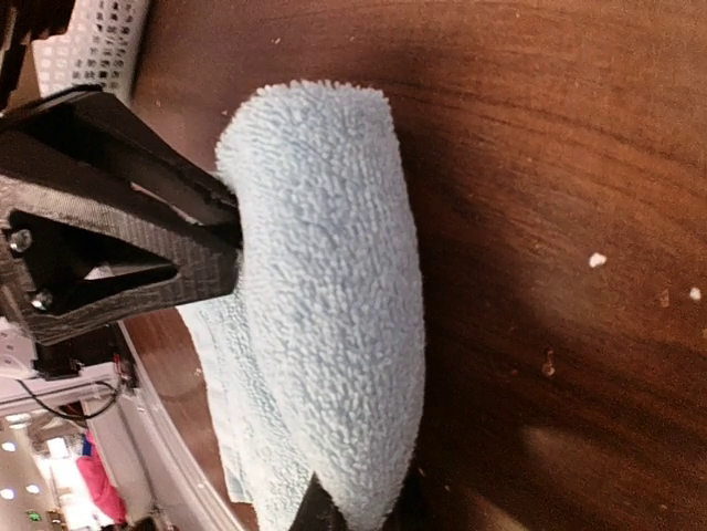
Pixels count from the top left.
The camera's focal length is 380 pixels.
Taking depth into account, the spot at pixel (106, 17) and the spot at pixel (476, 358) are 14.1 in apart.
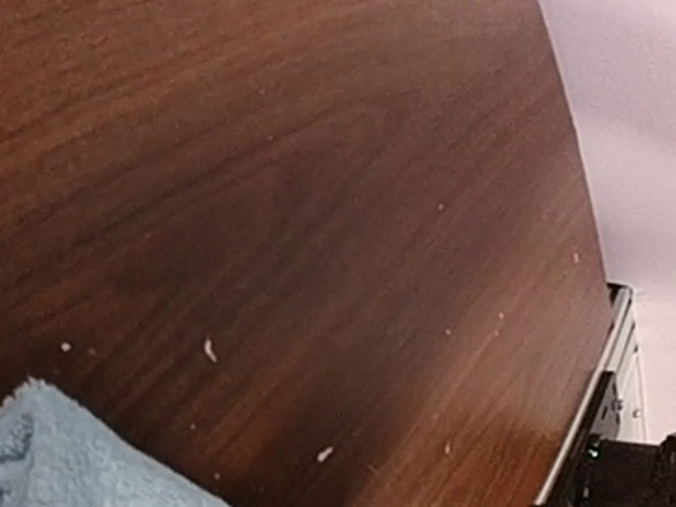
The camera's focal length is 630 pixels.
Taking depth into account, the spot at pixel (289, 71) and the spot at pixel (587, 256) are 13.6 in apart.
